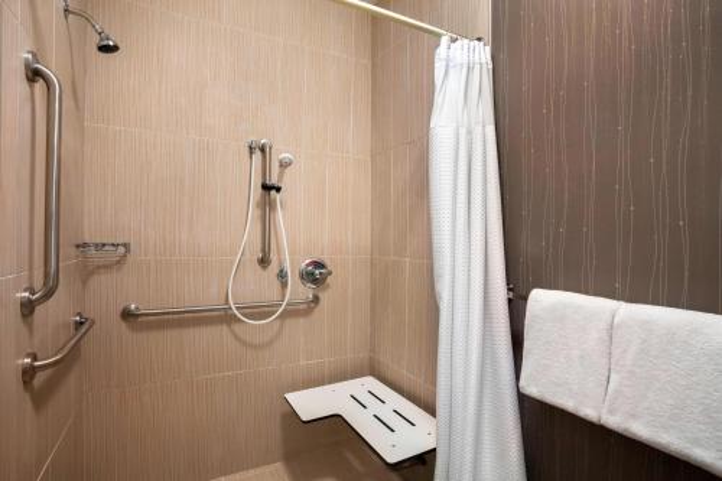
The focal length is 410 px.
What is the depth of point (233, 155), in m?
1.791
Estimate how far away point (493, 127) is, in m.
1.344
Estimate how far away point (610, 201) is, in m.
1.096
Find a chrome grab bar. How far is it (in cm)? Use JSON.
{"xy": [49, 185], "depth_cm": 109.0}
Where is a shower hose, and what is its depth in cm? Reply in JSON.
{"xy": [243, 249], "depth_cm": 180.8}
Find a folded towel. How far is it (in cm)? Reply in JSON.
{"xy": [568, 350], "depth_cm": 108.6}
